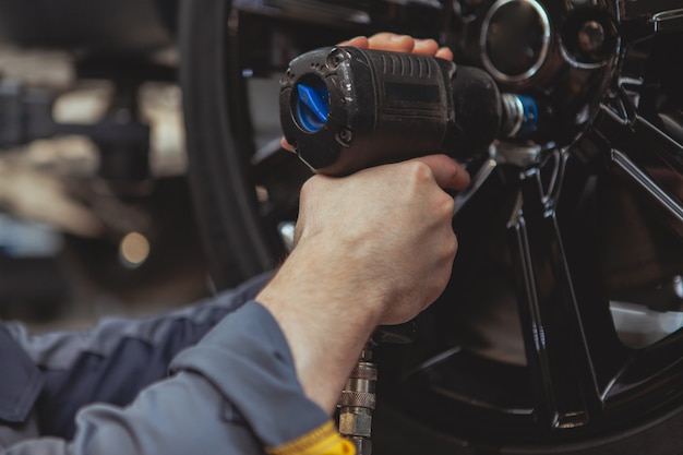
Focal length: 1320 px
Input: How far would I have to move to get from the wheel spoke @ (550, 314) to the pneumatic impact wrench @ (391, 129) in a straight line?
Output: ~25.9cm
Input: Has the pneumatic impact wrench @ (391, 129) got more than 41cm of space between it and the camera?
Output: Yes.
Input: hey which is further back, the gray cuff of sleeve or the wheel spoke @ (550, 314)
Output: It would be the wheel spoke.
